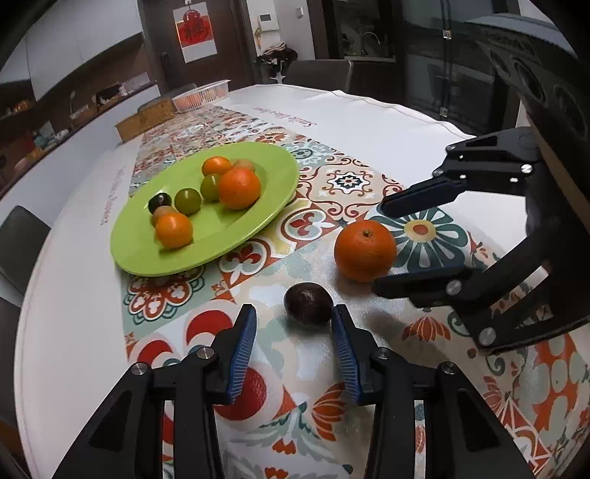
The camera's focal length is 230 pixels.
distance the pink basket at column 201, row 96 to the wooden box at column 145, row 121 ... 25.2 centimetres
camera depth of the orange at column 365, row 250 ... 12.5 centimetres
depth reading for the green plate at column 259, row 218 ... 17.4 centimetres
est. distance point column 273, row 56 to point column 364, row 119 ... 188.3 centimetres
measured distance the orange at column 365, row 250 to the dark plum at column 308, row 303 ... 4.3 centimetres
depth at the dark plum at column 308, row 303 ... 11.7 centimetres
camera-to-pink basket at column 201, row 96 distance ... 72.9 centimetres
